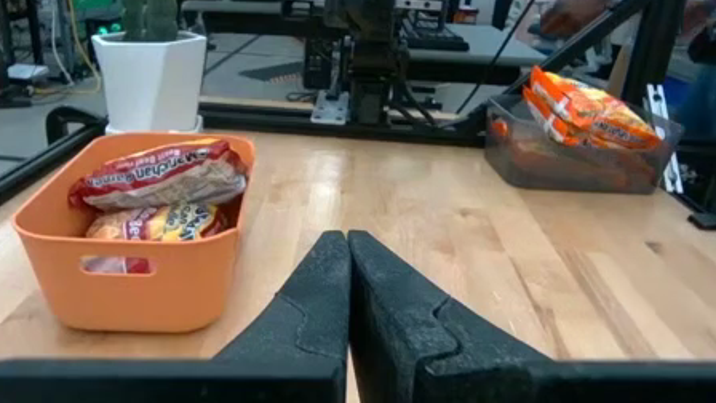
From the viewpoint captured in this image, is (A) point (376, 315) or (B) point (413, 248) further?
(B) point (413, 248)

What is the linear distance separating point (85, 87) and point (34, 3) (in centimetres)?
79.4

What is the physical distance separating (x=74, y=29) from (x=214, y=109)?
14.557 ft

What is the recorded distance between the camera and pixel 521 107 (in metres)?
0.694

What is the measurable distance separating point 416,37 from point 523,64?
0.757ft

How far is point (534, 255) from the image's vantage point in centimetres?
48.6

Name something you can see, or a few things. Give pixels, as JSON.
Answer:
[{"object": "clear plastic bin", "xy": [577, 165]}]

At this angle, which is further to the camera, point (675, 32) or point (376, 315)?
point (675, 32)

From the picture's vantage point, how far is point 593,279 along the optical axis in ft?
1.503

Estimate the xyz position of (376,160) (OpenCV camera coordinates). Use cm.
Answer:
(2.2, -5.3, 67.8)

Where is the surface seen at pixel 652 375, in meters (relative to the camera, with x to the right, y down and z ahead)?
(0.020, 0.012, 0.039)

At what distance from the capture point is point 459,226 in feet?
1.730

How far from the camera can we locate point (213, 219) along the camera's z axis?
1.305ft

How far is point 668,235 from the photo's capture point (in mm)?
549

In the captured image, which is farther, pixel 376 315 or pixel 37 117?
pixel 37 117

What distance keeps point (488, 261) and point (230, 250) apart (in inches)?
9.49

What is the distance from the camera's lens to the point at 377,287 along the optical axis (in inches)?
3.21

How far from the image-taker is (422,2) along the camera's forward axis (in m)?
0.557
